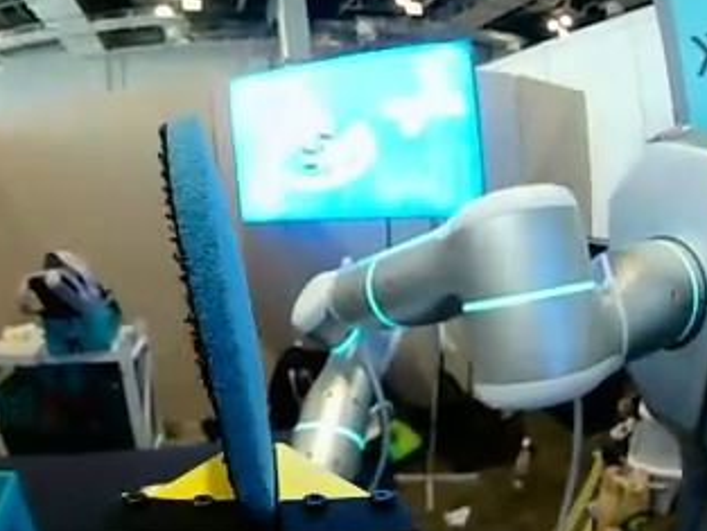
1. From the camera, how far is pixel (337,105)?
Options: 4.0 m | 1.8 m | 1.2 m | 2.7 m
1.8 m
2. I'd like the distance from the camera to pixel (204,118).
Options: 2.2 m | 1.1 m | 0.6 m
2.2 m
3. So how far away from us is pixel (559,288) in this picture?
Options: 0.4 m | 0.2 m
0.4 m
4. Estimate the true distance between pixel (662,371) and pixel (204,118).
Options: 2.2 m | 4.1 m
2.2 m
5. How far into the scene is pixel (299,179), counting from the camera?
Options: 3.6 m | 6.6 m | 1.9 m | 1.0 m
1.9 m
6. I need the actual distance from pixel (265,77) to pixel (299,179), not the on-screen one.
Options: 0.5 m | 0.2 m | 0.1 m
0.5 m
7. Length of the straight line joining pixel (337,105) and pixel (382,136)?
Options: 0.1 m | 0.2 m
0.2 m
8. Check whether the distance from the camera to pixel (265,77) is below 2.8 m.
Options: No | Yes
Yes
